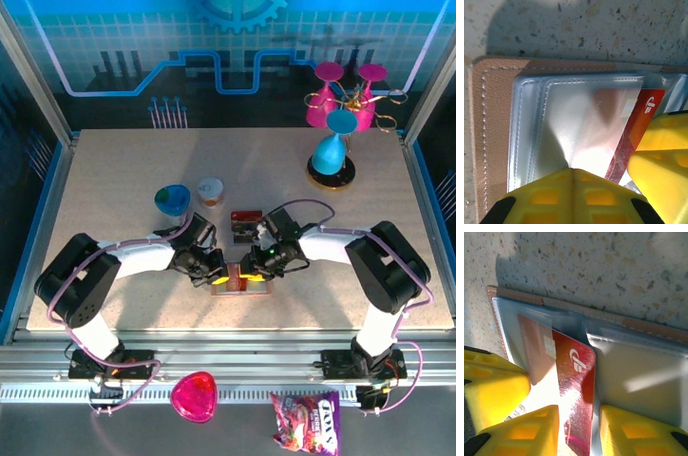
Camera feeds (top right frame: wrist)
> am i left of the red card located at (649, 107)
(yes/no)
yes
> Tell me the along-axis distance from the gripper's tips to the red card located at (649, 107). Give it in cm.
2.6 centimetres along the approach axis.
